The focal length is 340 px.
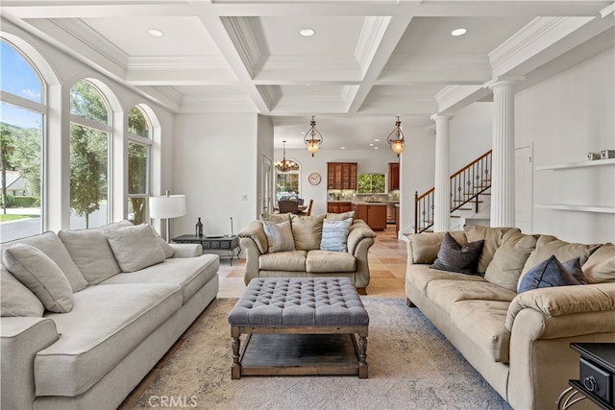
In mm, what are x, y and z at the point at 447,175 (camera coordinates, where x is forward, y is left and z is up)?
(6246, -2555, 544)

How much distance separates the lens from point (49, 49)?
3307mm

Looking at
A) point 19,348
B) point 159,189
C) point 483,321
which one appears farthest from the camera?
point 159,189

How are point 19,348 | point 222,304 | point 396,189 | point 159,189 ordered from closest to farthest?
1. point 19,348
2. point 222,304
3. point 159,189
4. point 396,189

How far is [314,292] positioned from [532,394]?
151 centimetres

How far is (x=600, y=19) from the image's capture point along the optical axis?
2814 millimetres

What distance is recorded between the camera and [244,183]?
20.2 ft

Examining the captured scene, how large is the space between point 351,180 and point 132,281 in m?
10.7

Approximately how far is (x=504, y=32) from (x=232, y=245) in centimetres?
458

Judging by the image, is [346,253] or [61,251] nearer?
[61,251]

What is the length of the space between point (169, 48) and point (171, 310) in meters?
3.06

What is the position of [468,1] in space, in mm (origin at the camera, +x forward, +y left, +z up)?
(2562, -1207, 1527)

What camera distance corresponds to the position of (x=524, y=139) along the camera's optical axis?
224 inches

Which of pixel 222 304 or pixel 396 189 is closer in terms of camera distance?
pixel 222 304

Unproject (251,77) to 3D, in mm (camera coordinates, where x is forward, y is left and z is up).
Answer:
(4238, 697, 1585)

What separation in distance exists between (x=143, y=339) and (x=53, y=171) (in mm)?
2310

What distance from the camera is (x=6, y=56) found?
302cm

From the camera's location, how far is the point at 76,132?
3.89 metres

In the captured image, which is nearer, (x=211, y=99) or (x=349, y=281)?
(x=349, y=281)

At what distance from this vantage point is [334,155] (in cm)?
1303

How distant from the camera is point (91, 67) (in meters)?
3.92

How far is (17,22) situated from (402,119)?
258 inches

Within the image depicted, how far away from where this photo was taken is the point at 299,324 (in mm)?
2238
